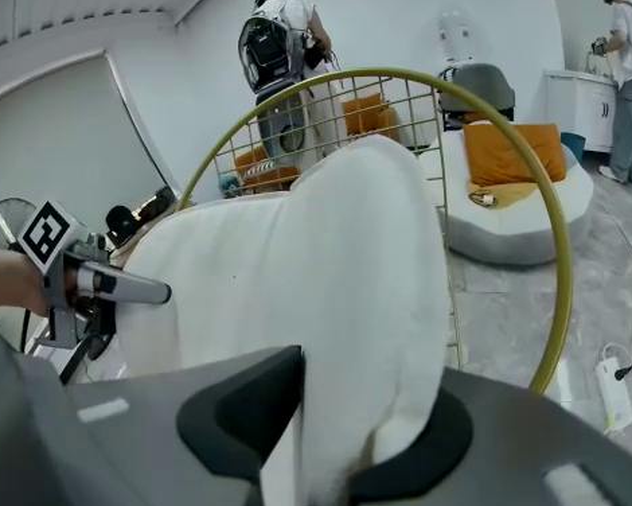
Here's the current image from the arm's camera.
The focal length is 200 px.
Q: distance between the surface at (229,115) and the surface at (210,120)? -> approximately 0.9 ft
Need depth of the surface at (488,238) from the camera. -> approximately 2.1 ft
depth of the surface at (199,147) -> approximately 7.7 ft
